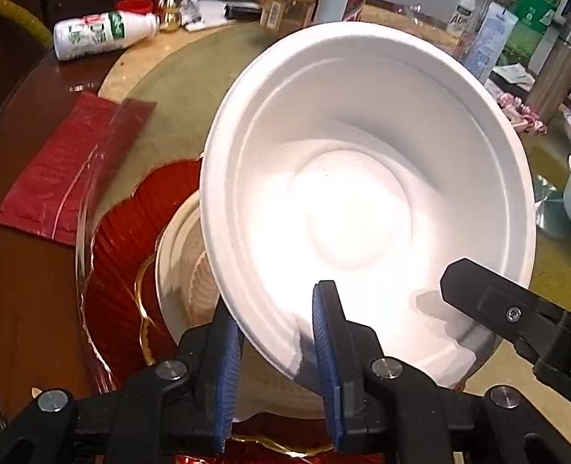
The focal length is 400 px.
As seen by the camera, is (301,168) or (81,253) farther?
(81,253)

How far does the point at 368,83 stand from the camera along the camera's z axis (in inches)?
5.87

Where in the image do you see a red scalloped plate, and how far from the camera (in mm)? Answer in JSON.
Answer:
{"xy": [130, 233], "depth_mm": 194}

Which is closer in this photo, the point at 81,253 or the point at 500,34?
the point at 81,253

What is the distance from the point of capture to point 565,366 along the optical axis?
0.258 ft

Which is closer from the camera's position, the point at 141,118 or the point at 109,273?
the point at 109,273

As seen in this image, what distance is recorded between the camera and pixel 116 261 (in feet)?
0.599

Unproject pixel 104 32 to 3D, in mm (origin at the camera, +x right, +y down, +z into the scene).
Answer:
(-227, -245, 411)

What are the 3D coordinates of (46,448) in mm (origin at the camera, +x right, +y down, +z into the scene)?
(-43, 42, 55)

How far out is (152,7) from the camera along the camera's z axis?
0.476 meters

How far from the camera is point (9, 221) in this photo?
0.833 ft

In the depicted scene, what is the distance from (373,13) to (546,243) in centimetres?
68.4

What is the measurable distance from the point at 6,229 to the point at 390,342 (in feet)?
0.928

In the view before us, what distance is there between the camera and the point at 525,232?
140mm

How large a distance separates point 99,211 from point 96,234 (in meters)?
0.114

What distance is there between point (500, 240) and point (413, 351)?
6.0 centimetres

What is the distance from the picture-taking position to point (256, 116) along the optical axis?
0.409 feet

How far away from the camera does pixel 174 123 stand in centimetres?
37.2
